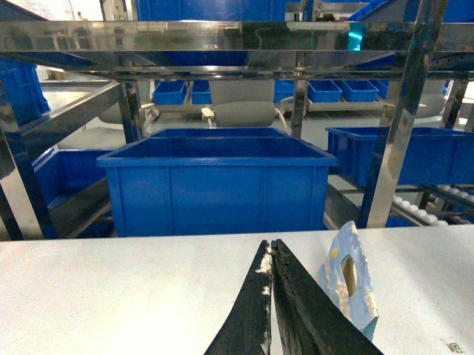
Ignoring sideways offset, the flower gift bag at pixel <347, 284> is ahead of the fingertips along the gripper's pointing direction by 5.1 inches.
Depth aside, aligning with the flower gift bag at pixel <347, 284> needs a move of 3.7 inches to the right and 6.7 inches down.
